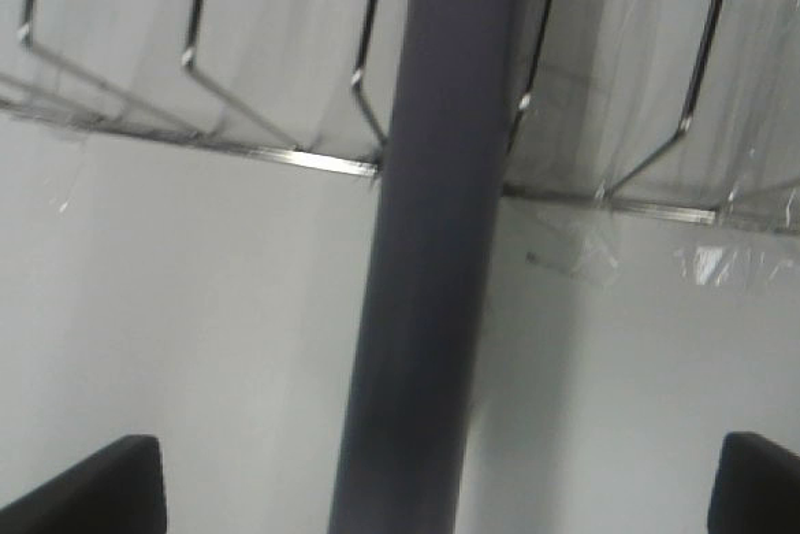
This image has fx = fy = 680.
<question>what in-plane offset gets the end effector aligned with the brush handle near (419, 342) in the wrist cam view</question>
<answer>Left: 4 mm, up: 8 mm.</answer>
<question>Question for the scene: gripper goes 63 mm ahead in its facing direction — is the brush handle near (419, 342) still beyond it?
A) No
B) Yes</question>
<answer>A</answer>
